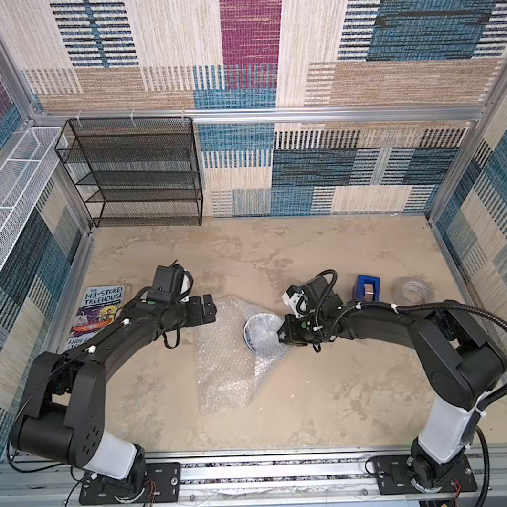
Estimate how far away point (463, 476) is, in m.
0.749
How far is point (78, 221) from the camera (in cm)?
121.8
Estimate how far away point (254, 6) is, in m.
0.772
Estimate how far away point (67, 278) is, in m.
1.144
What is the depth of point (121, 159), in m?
1.080
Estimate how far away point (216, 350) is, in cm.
92.6
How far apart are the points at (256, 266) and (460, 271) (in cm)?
63.9
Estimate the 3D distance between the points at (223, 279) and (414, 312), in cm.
60.4
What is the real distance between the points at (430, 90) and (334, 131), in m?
0.255
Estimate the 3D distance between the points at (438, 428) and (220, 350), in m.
0.506
